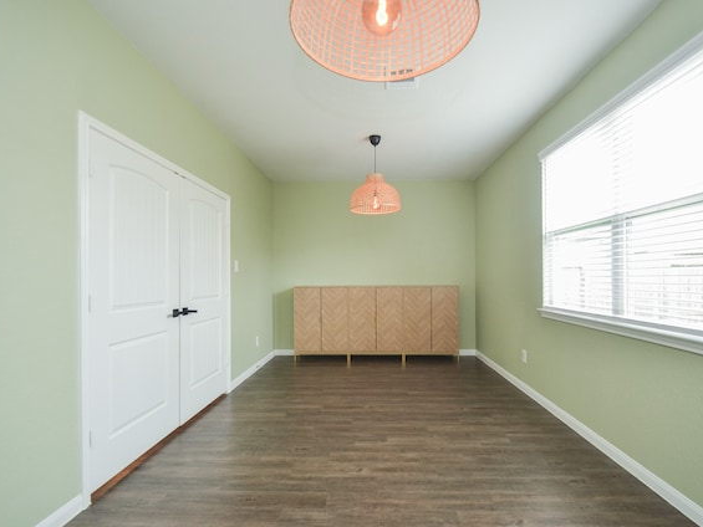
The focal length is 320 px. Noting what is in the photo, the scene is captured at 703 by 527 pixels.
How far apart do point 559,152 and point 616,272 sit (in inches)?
44.7

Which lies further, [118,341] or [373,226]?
[373,226]

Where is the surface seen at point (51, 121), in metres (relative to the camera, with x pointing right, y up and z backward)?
(-1.40, 0.67, -1.56)

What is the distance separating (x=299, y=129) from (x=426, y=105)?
124cm

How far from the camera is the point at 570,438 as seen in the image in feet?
7.26

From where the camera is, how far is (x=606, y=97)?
2.01 metres

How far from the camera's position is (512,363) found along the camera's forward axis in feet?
11.3

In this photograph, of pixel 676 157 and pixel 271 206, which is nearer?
pixel 676 157

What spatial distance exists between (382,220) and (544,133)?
247 centimetres

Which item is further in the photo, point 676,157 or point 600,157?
point 600,157

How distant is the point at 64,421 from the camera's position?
63.3 inches

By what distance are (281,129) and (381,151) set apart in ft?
3.67

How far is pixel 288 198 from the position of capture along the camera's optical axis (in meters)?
4.93

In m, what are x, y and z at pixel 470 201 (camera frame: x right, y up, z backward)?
(1.82, 0.93, -4.76)

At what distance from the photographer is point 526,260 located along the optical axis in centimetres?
313

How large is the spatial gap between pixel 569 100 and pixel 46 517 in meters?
3.99

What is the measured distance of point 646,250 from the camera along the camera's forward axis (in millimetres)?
1745

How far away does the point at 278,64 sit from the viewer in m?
2.19

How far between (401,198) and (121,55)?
3.54m

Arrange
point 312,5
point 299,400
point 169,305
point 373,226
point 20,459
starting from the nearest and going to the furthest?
point 312,5, point 20,459, point 169,305, point 299,400, point 373,226

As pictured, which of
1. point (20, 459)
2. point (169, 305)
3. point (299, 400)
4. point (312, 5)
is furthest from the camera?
point (299, 400)

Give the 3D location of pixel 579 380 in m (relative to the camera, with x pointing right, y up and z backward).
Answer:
(1.68, -0.86, -2.27)

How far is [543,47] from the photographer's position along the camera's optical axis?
1.94 meters
